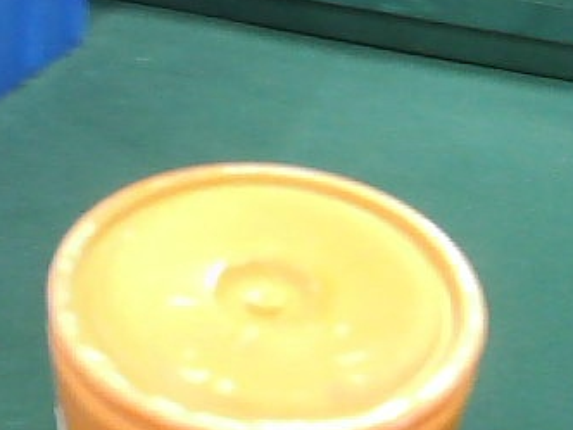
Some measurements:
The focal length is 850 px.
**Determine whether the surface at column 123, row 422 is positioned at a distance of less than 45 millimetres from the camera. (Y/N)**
N

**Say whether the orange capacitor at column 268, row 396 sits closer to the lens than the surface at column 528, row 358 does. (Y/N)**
Y

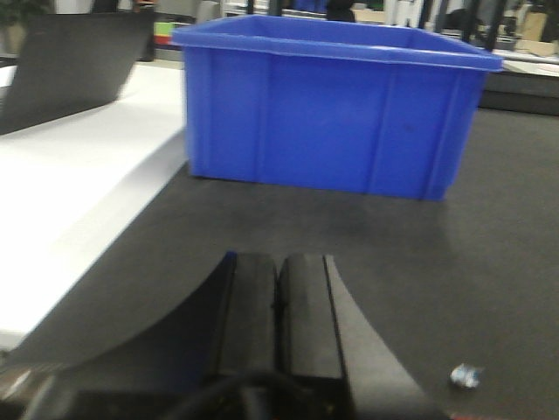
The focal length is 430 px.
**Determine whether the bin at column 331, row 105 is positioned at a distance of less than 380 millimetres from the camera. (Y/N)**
N

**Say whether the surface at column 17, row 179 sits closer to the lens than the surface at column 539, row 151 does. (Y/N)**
Y

